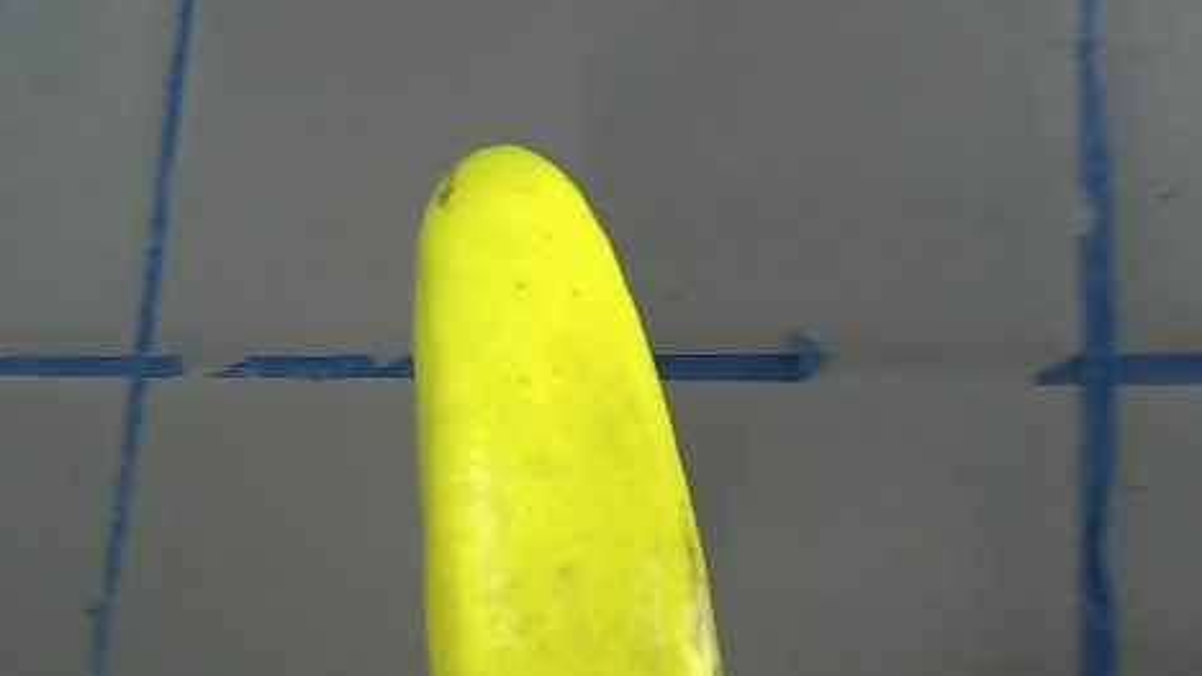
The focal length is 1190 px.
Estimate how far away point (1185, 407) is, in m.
0.371
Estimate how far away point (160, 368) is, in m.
0.546
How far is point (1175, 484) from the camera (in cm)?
36.8
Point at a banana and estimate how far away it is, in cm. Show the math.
Location: (574, 646)
Endpoints: (427, 605), (705, 571)
Size in pixels = √((705 − 427)² + (605 − 571)²) = 280 px
Actual size ≈ 3.3 cm
Depth = focal length × actual size ÷ size in pixels = 1190 × 3.3 ÷ 280 = 14.0 cm
